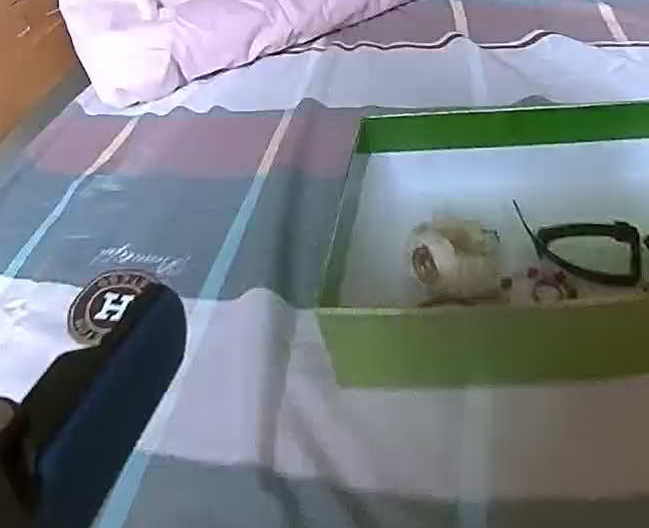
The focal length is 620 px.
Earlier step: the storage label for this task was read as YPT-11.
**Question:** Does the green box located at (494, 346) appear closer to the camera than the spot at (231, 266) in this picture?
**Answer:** yes

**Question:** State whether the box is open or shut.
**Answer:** Open at the top

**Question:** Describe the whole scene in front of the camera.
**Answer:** A shallow green box with a pale interior sits on a bed sheet patterned in grey, white, mauve and blue. Inside it are a roll of whitish material, a dark looped band and some small reddish items. A dark gripper finger with a round logo reaches in from the lower left, and pale pink fabric lies at the top left.

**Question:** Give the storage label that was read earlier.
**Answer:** YPT-11

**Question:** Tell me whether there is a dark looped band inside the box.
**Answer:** Yes, a dark looped band is lying in the box.

